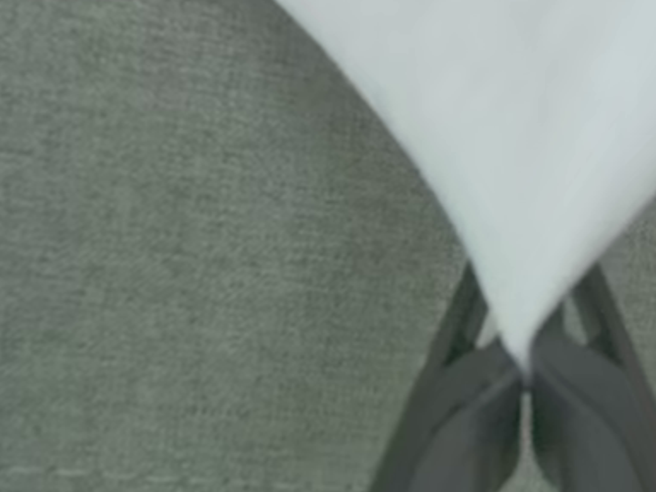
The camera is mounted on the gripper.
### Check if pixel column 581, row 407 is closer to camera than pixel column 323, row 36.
yes

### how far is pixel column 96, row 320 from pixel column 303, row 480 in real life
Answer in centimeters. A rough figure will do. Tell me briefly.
4 centimetres

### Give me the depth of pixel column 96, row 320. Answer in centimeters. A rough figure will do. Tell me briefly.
The depth is 14 centimetres.

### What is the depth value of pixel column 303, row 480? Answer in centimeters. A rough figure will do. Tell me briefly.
Looks like 14 centimetres.

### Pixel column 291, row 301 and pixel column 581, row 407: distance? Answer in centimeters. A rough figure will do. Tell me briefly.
roughly 7 centimetres

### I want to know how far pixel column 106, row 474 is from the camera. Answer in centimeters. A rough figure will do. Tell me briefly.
It's about 14 centimetres away.

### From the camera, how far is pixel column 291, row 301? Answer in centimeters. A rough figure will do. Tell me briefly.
Maybe 14 centimetres.

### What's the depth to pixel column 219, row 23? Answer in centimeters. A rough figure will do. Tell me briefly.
About 14 centimetres from the camera.

